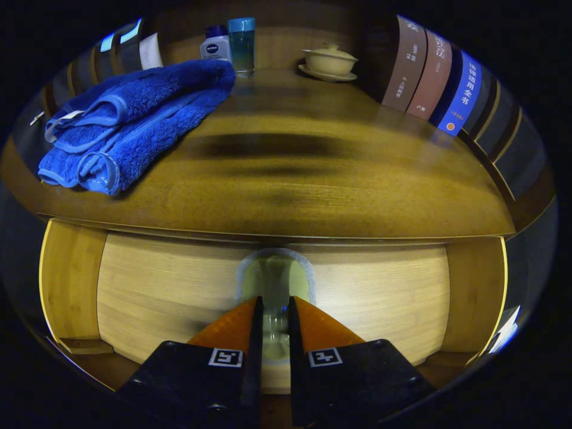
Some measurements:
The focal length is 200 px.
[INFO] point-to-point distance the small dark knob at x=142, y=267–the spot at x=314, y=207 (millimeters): Not visible
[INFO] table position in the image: x=308, y=179
